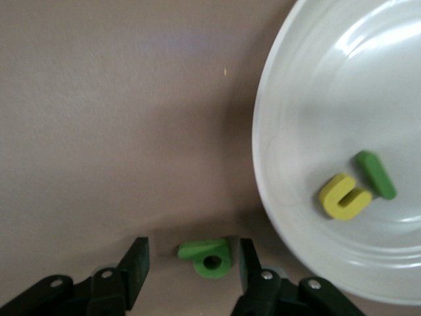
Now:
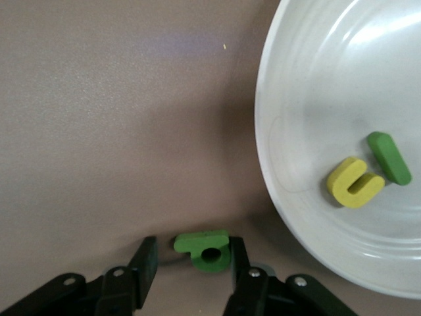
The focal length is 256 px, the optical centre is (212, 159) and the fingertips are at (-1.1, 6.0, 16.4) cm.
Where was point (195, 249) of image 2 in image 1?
[198, 257]
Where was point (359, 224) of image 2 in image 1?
[349, 234]
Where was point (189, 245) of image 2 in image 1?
[192, 253]
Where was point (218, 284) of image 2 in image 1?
[219, 289]
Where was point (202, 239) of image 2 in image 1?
[204, 247]
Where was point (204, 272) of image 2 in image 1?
[205, 278]
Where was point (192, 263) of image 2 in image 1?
[194, 269]
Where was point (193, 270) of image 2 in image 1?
[195, 275]
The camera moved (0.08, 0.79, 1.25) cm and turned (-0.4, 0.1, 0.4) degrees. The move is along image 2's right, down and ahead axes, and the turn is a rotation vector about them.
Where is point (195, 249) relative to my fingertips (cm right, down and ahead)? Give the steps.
Same point in image 1: (198, 257)
Lens distortion: small
Without the rotation = (198, 257) rotated by (0.4, -0.1, -0.4) degrees = (198, 255)
Shift in y = 255 - 249 = 6 px, too small to triangulate
Depth ≈ 14.7 cm
Right of the camera = (x - centre x) * depth / focal length = (195 - 212) * 14.7 / 256 = -1.0 cm
Down from the camera = (y - centre y) * depth / focal length = (249 - 159) * 14.7 / 256 = 5.2 cm
Offset = (right, down, depth) - fingertips = (-1.0, 5.2, 14.7) - (-1.1, 6.0, 16.4) = (0.1, -0.8, -1.7) cm
Would the fingertips close on that exact spot? yes
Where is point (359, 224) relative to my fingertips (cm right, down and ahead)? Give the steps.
Same point in image 1: (349, 234)
Lens distortion: small
Without the rotation = (349, 234) rotated by (0.4, -0.1, -0.4) degrees = (349, 231)
Shift in x = 349 - 359 = -10 px
Pixels from centre = 349 - 212 = 137 px
Depth = (focal length * move right - pixels from centre * move ahead) / shift = (256 * 0.08 - 137 * 1.25) / (-10) = (20.48 - 171.25) / (-10) = -150.77 / (-10) = 15.1 cm
Right of the camera ≈ 8.9 cm
Down from the camera ≈ 3.9 cm
Offset = (right, down, depth) - fingertips = (8.9, 3.9, 15.1) - (-1.1, 6.0, 16.4) = (10.0, -2.1, -1.3) cm
Would the fingertips close on that exact spot? no
